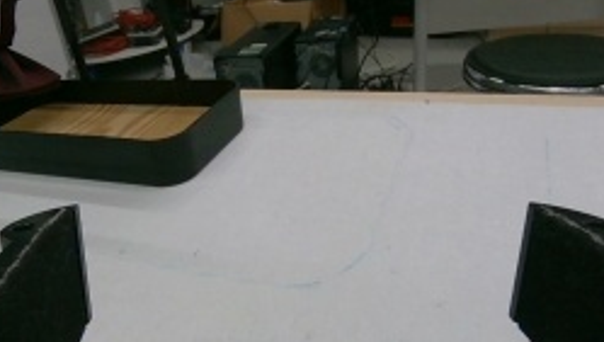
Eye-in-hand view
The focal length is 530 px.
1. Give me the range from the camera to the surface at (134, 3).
2.705 m.
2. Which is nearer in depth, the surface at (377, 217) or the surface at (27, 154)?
The surface at (377, 217).
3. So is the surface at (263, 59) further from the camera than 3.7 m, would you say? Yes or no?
No.
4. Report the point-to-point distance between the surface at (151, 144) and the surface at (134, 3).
2.680 m.
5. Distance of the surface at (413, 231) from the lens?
0.239 m.
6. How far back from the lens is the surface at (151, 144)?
0.286 m.
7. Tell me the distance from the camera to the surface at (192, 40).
2.815 m.
